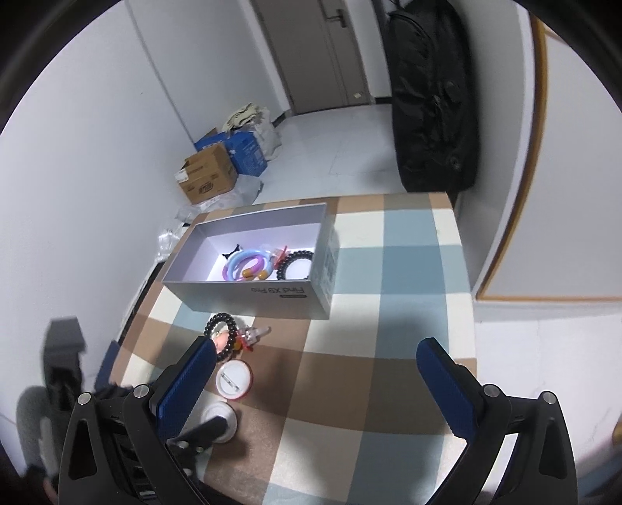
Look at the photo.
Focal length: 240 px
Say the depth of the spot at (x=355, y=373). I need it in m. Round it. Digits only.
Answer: 0.18
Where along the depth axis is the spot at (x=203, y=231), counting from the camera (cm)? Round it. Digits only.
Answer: 29
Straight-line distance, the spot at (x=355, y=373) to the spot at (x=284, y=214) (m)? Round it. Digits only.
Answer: 0.18
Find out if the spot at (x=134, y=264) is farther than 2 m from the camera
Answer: nope
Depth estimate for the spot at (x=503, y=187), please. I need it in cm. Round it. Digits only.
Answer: 27
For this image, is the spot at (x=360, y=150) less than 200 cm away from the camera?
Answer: yep
